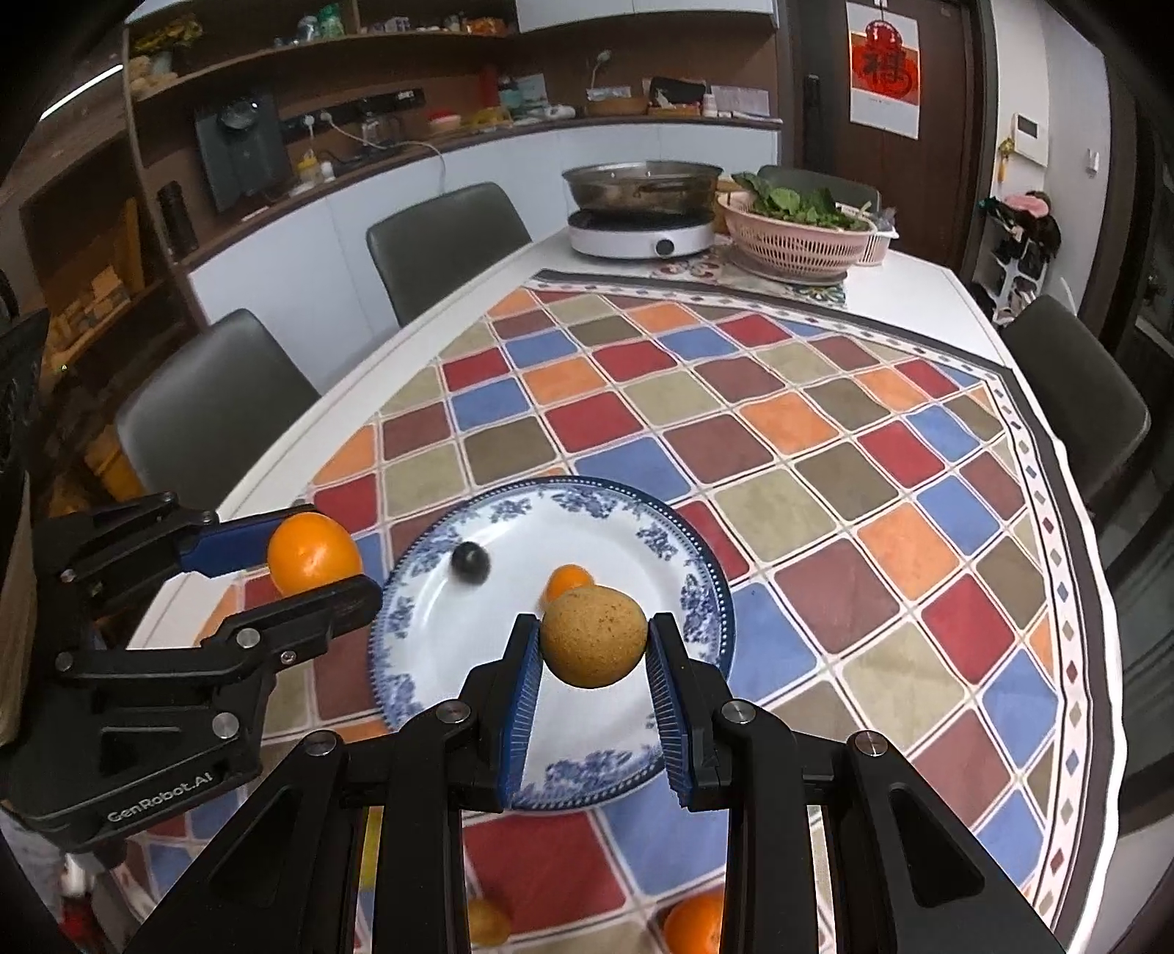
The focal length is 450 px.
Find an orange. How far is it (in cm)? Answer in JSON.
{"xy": [312, 551], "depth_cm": 12.4}
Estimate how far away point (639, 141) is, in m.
1.356
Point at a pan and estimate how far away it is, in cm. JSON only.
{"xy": [642, 190], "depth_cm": 52.4}
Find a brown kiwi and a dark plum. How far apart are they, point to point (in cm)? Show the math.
Brown kiwi: at (593, 637), depth ≈ 10.4 cm
Dark plum: at (470, 562), depth ≈ 27.6 cm
Offset in the image plane ≈ 7.7 cm
Depth offset = 27.6 - 10.4 = 17.2 cm
Total distance = sqrt(offset in the image plane^2 + depth offset^2) = sqrt(7.7^2 + 17.2^2) = 18.8 cm
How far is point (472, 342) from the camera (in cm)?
51.3
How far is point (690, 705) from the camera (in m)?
0.078
